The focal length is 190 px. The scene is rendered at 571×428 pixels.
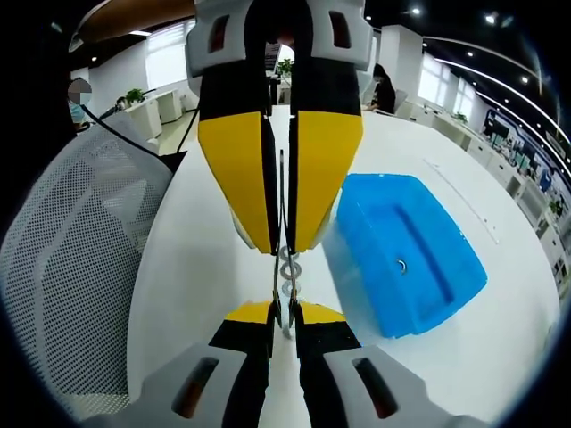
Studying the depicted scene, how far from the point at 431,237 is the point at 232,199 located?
227 millimetres

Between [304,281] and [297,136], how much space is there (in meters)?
0.136

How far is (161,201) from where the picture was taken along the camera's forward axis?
243 millimetres

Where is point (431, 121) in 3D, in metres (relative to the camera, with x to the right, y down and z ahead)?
(2.252, -1.506, 2.006)

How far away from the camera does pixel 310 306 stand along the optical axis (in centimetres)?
9.6

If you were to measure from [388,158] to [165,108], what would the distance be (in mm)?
4247

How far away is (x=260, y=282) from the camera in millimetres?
160

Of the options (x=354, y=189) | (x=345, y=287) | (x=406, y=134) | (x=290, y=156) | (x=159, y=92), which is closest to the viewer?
(x=290, y=156)

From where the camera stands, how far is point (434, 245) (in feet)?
0.562

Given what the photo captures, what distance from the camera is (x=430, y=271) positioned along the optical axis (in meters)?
0.162

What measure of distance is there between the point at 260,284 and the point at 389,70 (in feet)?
14.929

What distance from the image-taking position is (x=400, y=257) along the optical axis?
17.6cm

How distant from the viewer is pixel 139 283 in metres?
0.142

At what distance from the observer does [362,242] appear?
15.6 centimetres

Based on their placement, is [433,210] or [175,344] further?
[433,210]

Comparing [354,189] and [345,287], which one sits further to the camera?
[354,189]

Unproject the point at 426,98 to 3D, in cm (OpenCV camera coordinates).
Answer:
(346.2, -298.4, 300.7)

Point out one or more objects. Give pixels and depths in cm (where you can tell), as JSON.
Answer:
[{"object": "container", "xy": [437, 268], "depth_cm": 16.0}, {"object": "washers", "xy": [288, 267]}, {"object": "tweezers", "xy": [282, 214]}]
